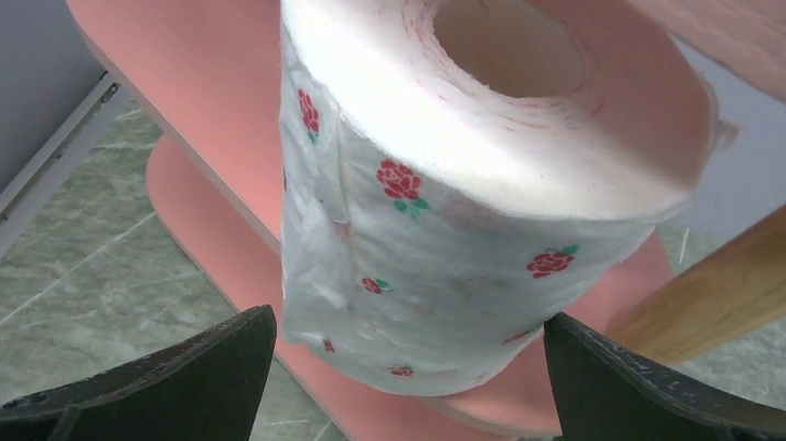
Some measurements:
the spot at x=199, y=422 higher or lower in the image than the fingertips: lower
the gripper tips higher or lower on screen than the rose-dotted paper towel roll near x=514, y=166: lower
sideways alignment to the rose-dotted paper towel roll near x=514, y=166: right by 2.2 cm
